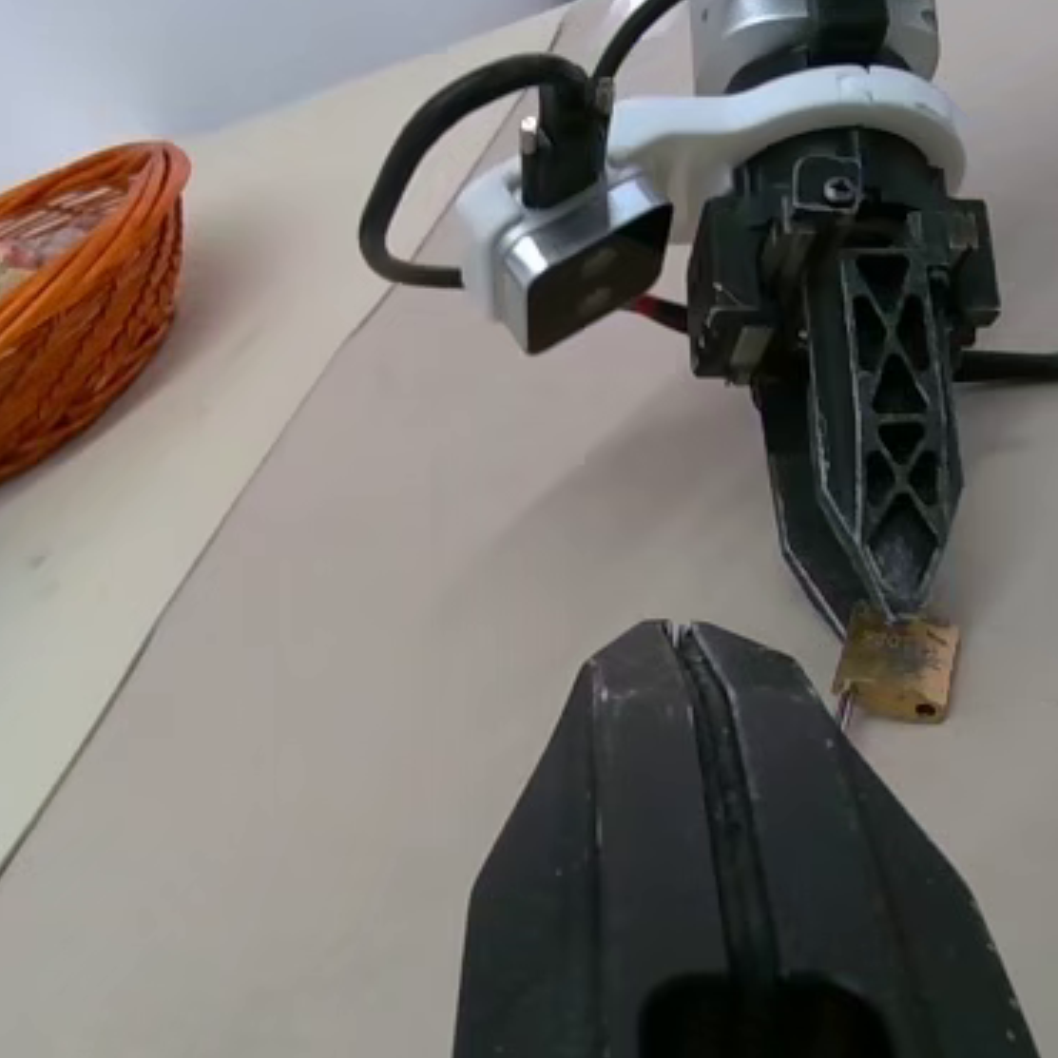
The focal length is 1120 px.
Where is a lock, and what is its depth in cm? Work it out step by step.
Position in the image: (905, 665)
Edges: (840, 660), (950, 680)
Size in the image = √((950 - 840)² + (680 - 660)²) = 112 px
Real size ≈ 2.2 cm
Depth = focal length × real size / size in the image = 1120 × 2.2 / 112 = 22.0 cm
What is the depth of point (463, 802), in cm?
25.6
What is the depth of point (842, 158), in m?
0.231
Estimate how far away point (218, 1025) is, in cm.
24.1
